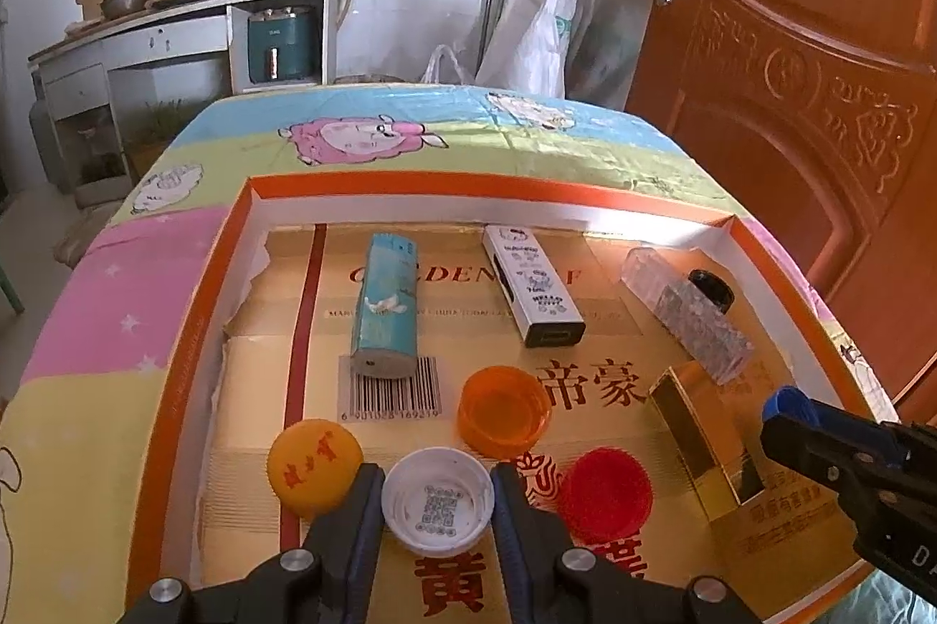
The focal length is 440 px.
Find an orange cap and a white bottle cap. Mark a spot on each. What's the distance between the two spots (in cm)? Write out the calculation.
Orange cap: at (505, 410), depth ≈ 14.3 cm
White bottle cap: at (437, 496), depth ≈ 11.9 cm
Offset across the image ≈ 3.1 cm
Depth offset = 14.3 − 11.9 = 2.4 cm
Straight-line distance = √(offset across the image² + depth offset²) = √(3.1² + 2.4²) = 3.9 cm
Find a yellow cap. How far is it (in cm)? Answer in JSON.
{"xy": [314, 458], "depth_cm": 12.2}
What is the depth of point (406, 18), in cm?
140.4
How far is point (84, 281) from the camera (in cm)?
18.2
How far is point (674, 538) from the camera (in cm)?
13.1
